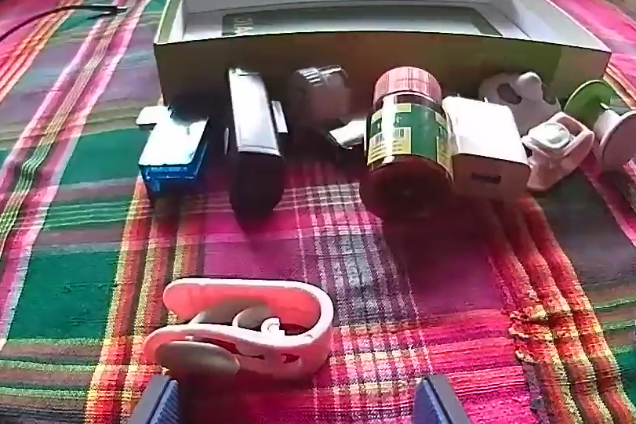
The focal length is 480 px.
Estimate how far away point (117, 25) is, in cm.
31.2
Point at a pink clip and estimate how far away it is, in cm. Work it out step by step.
Location: (234, 325)
Endpoints: (167, 325), (330, 330)
Apparent size = sqrt((330 - 167)**2 + (330 - 325)**2) = 163 px
Real size ~ 4.2 cm
Depth = focal length * real size / apparent size = 480 * 4.2 / 163 = 12.4 cm
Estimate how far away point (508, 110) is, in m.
0.19
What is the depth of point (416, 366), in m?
0.13
